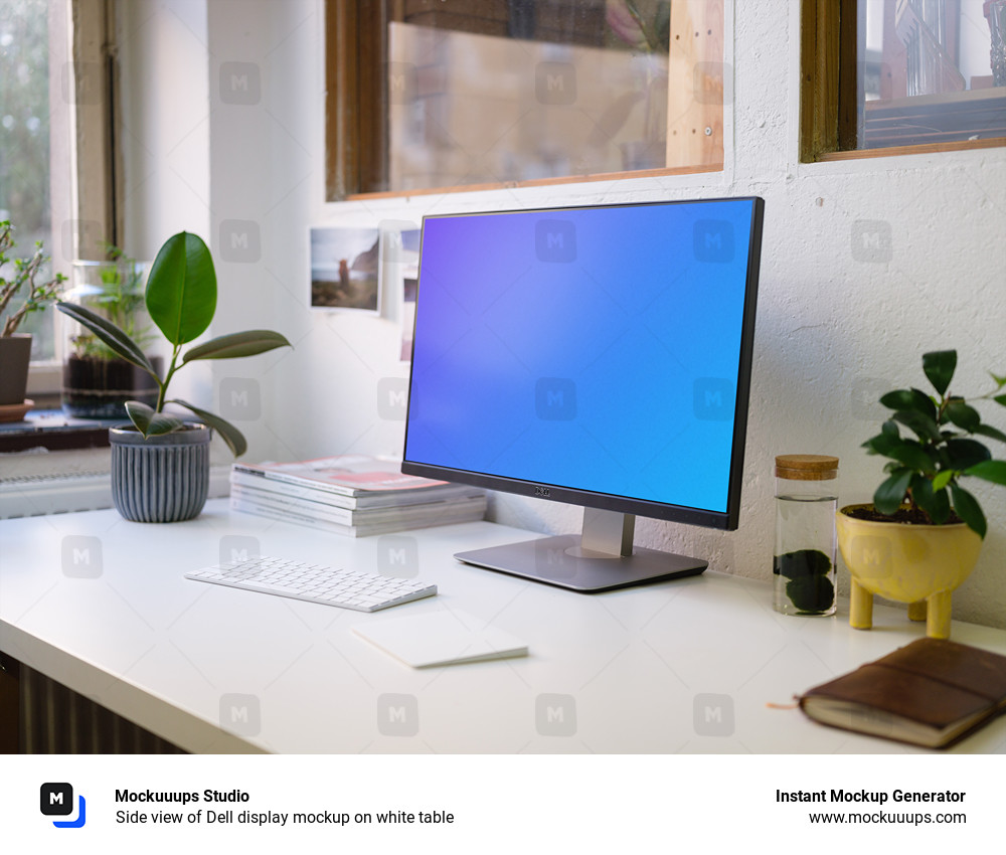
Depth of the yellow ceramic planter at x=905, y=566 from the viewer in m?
1.57
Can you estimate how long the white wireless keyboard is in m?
0.27
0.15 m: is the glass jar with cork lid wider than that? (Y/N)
N
